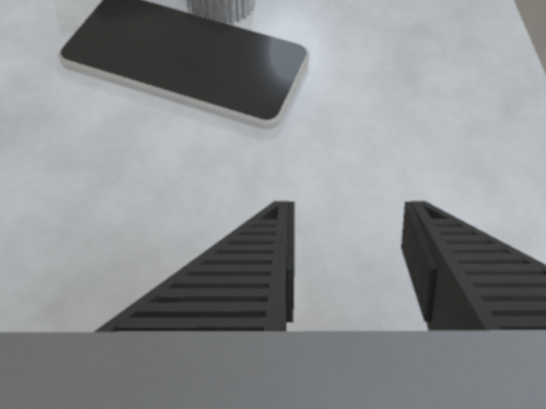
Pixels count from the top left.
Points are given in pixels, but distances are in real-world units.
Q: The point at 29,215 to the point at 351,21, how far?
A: Approx. 9.5 inches.
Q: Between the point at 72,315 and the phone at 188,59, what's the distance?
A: Approx. 6.6 inches.
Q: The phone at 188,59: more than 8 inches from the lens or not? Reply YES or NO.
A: YES.
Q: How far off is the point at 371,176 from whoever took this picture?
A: Approx. 12.3 inches.
